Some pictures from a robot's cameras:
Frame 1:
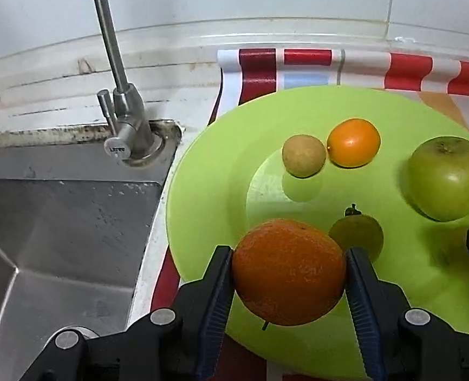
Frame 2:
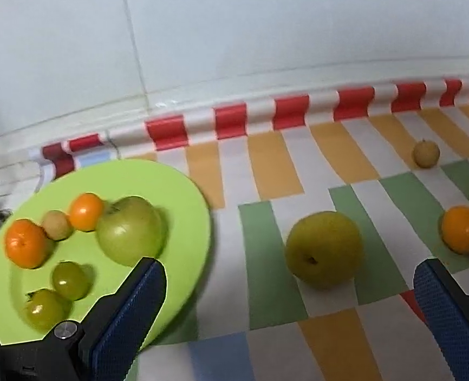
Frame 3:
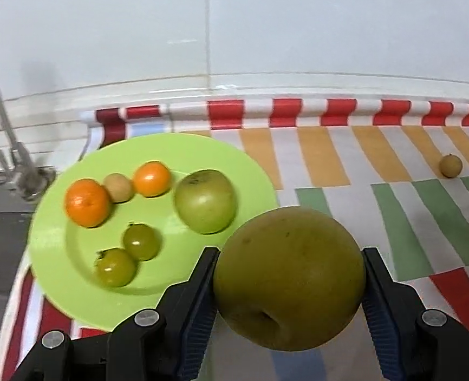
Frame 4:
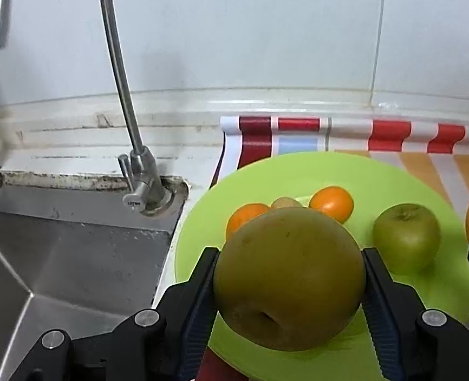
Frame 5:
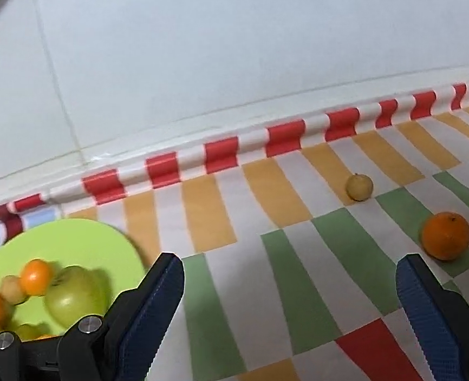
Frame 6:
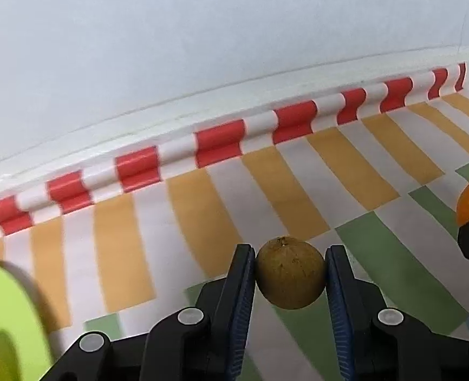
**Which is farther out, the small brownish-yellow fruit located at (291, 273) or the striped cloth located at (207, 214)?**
The striped cloth is further.

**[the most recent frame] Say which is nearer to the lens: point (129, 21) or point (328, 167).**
That's point (129, 21).

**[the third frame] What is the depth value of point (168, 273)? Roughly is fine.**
25 centimetres.

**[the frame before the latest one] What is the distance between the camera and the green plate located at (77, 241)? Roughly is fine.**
Somewhere near 30 centimetres.

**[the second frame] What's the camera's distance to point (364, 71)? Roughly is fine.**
Looks like 35 centimetres.

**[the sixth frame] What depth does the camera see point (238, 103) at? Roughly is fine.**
About 30 centimetres.

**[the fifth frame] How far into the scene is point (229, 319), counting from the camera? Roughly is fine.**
About 23 centimetres from the camera.

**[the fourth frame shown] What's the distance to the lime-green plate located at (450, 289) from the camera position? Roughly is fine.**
Close to 19 centimetres.

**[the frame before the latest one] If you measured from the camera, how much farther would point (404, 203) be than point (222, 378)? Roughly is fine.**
By about 10 centimetres.

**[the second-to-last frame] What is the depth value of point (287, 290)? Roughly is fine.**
About 25 centimetres from the camera.

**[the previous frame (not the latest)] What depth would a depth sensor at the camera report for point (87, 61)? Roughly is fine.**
Point (87, 61) sits about 29 centimetres away.

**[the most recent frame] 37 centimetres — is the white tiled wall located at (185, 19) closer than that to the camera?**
Yes

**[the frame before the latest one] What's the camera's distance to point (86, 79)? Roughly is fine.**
30 centimetres or so.

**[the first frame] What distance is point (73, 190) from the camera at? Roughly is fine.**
The depth is 27 centimetres.

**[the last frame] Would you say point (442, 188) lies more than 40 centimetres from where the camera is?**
No

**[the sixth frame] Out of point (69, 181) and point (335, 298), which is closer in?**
Point (335, 298) is nearer the lens.

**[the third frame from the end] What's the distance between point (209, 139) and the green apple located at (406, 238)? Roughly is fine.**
I get 24 centimetres.

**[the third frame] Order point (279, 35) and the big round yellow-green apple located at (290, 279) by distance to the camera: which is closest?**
The big round yellow-green apple located at (290, 279) is closest.

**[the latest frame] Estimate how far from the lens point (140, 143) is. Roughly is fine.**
I'd estimate 27 centimetres.

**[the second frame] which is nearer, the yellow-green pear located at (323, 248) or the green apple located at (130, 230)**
Looks like the yellow-green pear.

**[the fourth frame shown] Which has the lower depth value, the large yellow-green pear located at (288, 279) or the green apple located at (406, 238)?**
I'd say the large yellow-green pear.

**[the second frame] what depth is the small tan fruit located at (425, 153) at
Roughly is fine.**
Maybe 27 centimetres.

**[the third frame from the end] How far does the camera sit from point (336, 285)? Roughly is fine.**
Approximately 9 centimetres.

